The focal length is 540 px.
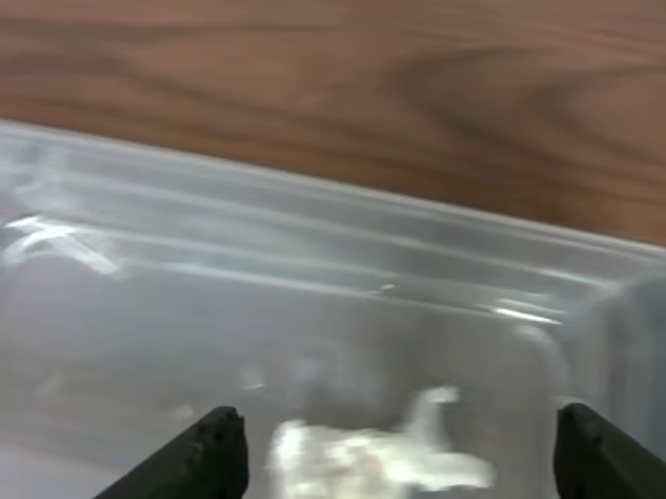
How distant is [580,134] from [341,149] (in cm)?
13.7

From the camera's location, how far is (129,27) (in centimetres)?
35.8

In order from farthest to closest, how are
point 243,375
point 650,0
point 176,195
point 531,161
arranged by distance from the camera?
point 650,0 > point 531,161 > point 243,375 > point 176,195

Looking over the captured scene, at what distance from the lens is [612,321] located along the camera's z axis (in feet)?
0.638

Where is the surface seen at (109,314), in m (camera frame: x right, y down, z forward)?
(-0.112, 0.033, 0.288)

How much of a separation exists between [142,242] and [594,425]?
261mm

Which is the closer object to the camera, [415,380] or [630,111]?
[415,380]

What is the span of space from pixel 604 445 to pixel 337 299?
20.4 cm

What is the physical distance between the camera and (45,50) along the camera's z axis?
1.179ft

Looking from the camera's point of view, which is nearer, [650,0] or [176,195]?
[176,195]

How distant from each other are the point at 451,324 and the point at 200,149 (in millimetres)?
175

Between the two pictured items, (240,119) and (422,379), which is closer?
(422,379)

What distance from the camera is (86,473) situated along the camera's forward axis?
26.3 cm

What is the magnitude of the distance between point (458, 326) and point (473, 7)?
0.206 m

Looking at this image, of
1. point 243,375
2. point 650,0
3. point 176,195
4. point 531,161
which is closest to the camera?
point 176,195

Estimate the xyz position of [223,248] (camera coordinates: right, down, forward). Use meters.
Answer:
(-0.056, -0.001, 0.287)

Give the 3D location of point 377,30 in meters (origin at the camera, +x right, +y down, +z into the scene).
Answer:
(0.028, -0.137, 0.333)

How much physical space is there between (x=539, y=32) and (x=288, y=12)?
0.159m

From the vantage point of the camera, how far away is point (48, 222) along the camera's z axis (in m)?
0.307

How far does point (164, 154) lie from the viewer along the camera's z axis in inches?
12.70

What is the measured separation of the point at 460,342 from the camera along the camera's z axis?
0.846ft

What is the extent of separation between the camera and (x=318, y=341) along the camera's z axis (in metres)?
0.268

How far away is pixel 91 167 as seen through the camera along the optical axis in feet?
0.793
